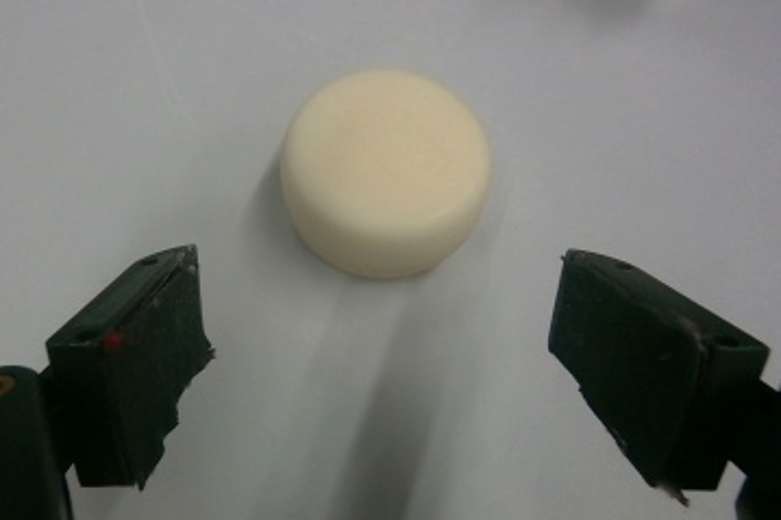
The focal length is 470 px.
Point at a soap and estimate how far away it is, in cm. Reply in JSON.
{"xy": [386, 172], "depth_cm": 13.8}
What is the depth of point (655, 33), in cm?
20.8
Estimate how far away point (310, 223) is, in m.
0.142
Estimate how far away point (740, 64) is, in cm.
20.2
